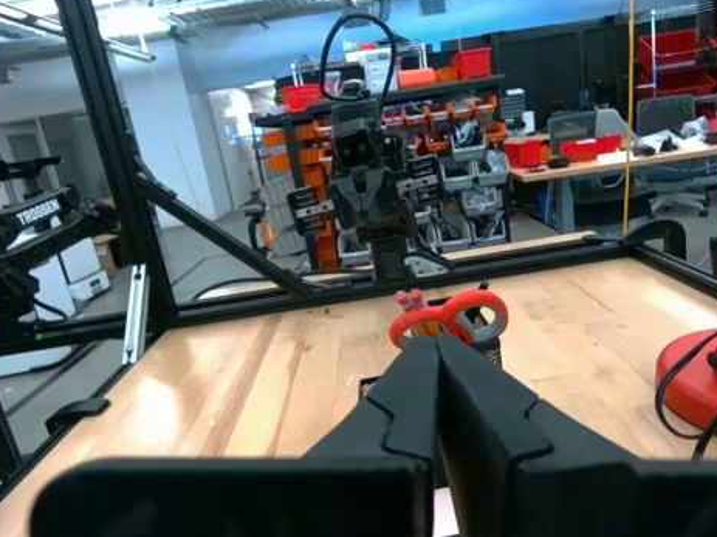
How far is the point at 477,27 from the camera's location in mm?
4412

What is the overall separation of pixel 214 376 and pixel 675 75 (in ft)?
14.711

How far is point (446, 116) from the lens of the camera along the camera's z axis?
7.291 feet

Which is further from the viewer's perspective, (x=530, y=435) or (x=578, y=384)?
(x=578, y=384)

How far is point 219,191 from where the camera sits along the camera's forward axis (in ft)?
16.393

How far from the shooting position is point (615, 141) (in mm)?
2401

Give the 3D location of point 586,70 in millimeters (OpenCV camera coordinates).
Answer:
(1990, -1732, 4252)

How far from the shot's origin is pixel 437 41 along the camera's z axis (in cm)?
444.6

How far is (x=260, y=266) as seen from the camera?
2.474ft

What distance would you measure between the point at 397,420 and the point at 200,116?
5.213 metres

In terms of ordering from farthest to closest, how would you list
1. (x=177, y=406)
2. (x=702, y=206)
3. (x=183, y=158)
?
(x=183, y=158) → (x=702, y=206) → (x=177, y=406)

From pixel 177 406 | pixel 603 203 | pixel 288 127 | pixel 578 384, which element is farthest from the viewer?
pixel 603 203

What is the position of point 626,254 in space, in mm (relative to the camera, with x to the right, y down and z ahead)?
(407, -21, 736)

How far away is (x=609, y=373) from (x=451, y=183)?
1864mm

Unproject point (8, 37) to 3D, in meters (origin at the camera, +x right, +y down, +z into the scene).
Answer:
(-2.896, -1.912, 4.258)

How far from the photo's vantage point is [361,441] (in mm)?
61

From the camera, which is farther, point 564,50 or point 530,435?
point 564,50

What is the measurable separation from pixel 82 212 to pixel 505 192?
1.949 meters

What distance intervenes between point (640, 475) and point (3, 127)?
5531 mm

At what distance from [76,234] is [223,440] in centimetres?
46.9

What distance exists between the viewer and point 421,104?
2.276 metres

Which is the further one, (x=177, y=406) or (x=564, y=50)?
(x=564, y=50)

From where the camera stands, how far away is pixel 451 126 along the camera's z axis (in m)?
2.244
